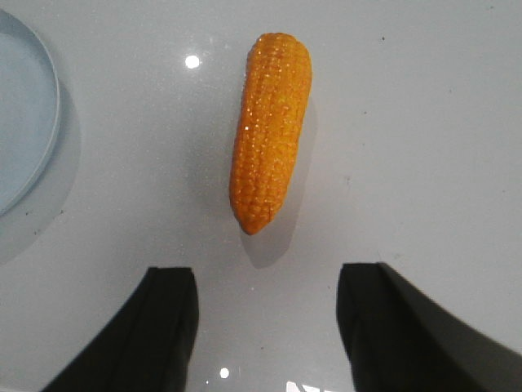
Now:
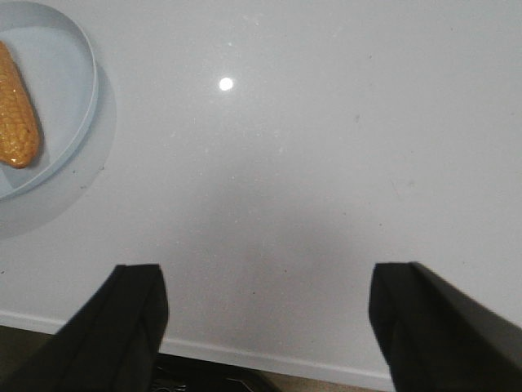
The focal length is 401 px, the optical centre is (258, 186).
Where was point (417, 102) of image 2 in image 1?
[409, 168]
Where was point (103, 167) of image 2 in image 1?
[61, 210]
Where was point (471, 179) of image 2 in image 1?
[457, 258]
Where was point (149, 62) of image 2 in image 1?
[122, 89]
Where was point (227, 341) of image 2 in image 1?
out of view
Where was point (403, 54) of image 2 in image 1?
[399, 113]
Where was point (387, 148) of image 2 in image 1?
[375, 216]
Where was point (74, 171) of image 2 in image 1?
[27, 212]
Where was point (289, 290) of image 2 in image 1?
[263, 368]
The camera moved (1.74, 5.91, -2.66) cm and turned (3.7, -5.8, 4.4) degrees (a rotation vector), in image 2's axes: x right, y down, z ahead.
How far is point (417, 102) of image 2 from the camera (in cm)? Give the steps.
In image 1: (409, 168)
Lens distortion: small
With the camera's turn undone = (409, 168) rotated by (-3.7, 5.8, -4.4) degrees = (456, 180)
Parallax in y = 180 − 102 = 78 px
Pixels from centre = 180 − 186 = -6 px
Depth = (focal length × move down − pixels from centre × move ahead) / parallax = (401 × 5.91 − (-6) × (-2.66)) / 78 = (2369.91 − 15.96) / 78 = 2353.95 / 78 = 30.2 cm
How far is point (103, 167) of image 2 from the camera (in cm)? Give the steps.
In image 1: (61, 210)
Lens distortion: small
With the camera's turn undone = (61, 210) rotated by (-3.7, 5.8, -4.4) degrees = (111, 248)
Parallax in y = 248 − 167 = 81 px
Pixels from centre = 248 − 186 = 62 px
Depth = (focal length × move down − pixels from centre × move ahead) / parallax = (401 × 5.91 − 62 × (-2.66)) / 81 = (2369.91 − (-164.92)) / 81 = 2534.83 / 81 = 31.3 cm
